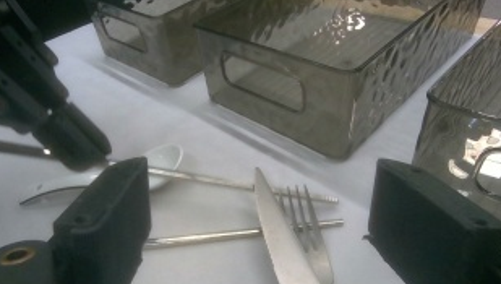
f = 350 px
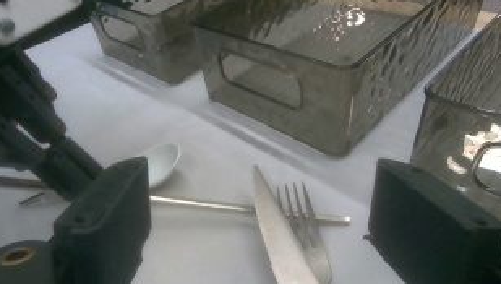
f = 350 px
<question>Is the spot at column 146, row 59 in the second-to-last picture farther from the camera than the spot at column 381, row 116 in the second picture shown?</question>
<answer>Yes.</answer>
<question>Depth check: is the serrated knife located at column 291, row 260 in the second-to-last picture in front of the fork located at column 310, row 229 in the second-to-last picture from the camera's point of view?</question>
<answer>Yes.</answer>
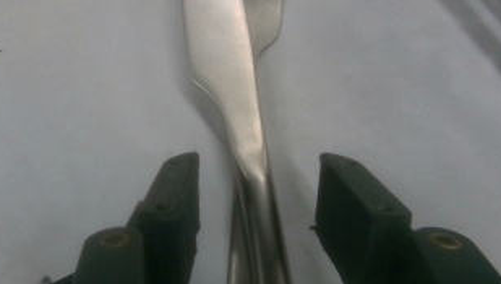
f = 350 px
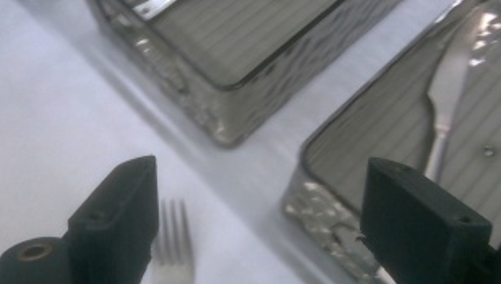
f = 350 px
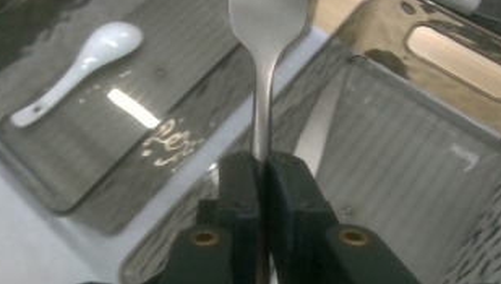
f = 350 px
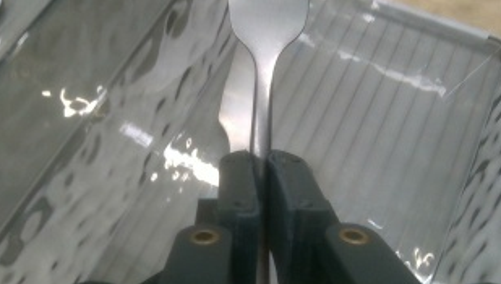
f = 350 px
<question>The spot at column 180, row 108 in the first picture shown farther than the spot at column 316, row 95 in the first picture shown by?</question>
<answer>~10.0 cm.</answer>
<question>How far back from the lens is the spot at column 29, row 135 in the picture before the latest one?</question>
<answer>~28.3 cm.</answer>
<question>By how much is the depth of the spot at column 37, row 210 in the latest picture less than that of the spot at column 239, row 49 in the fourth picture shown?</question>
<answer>15.1 cm.</answer>
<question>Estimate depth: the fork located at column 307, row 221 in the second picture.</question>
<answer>~22.7 cm.</answer>
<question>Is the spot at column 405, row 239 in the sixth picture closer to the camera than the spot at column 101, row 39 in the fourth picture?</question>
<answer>Yes.</answer>
